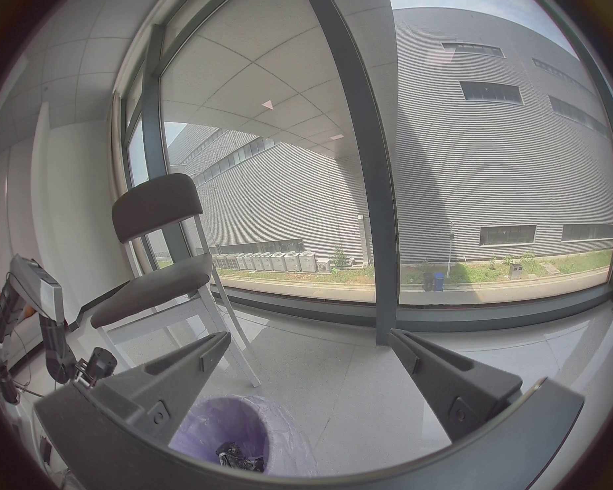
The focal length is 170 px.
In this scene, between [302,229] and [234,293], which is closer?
[302,229]

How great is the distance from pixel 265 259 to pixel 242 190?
367mm

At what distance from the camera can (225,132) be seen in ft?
2.35

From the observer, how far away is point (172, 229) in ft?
3.74

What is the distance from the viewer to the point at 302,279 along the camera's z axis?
811 millimetres

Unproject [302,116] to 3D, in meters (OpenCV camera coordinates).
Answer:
(-0.014, -0.471, 0.541)

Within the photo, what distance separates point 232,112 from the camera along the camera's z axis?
646mm

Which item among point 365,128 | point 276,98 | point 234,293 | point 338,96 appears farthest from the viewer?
point 234,293

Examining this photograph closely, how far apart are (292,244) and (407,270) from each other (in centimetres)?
48.2

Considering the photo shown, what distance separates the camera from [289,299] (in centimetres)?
86.7

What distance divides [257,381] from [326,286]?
1.560ft

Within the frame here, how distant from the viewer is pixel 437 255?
49.3cm

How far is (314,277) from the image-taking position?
2.530 feet

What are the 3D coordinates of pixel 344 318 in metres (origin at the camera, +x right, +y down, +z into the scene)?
(0.161, 0.310, 0.676)

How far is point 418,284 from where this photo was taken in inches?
21.76

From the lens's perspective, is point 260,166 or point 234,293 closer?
point 260,166

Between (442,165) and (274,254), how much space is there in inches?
30.10

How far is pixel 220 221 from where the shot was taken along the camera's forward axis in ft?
3.11

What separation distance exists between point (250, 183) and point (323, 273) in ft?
1.73

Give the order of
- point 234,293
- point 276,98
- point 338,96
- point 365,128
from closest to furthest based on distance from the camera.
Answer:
point 365,128, point 338,96, point 276,98, point 234,293

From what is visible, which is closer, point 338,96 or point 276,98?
point 338,96

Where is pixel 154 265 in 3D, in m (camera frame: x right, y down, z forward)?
(-2.118, 0.268, 1.880)

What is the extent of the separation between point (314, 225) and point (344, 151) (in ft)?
0.99
